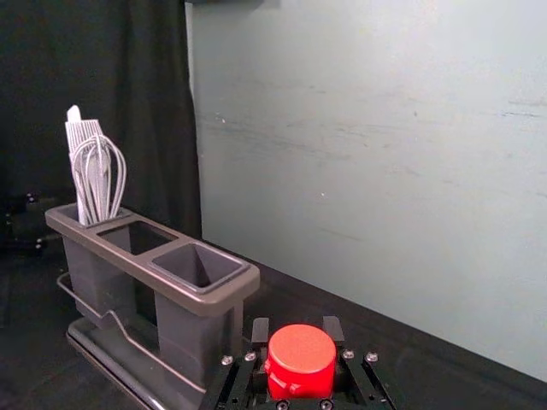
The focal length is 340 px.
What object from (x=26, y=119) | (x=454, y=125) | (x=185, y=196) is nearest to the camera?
(x=454, y=125)

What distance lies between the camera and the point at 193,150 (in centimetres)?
99.6

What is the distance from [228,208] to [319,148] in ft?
1.191

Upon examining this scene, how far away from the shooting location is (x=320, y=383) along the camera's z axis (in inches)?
4.76

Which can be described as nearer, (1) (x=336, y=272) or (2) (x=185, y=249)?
(2) (x=185, y=249)

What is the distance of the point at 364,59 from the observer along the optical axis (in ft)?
2.233

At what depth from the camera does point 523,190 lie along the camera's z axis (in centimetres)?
58.8

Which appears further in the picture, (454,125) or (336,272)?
(336,272)

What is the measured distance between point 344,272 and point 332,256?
4.9 cm

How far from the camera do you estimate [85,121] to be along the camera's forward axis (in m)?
0.327

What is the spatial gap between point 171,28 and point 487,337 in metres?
1.046

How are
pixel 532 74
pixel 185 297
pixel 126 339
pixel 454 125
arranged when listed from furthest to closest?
pixel 454 125, pixel 532 74, pixel 126 339, pixel 185 297

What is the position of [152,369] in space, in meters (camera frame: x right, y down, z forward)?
(-0.122, 0.167, 0.340)

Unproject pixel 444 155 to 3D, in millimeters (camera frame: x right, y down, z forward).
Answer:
(332, -96, 645)

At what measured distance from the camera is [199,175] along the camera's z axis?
41.38 inches

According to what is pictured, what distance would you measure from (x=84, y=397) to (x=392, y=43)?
2.372 ft

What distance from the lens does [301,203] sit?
86.5 centimetres

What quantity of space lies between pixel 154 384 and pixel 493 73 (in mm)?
679

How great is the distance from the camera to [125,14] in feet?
2.734

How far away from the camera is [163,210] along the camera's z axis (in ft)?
3.444

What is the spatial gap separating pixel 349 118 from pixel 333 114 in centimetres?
3.9

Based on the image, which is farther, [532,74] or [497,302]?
[497,302]

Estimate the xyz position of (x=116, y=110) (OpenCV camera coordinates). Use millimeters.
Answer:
(-416, -254, 891)
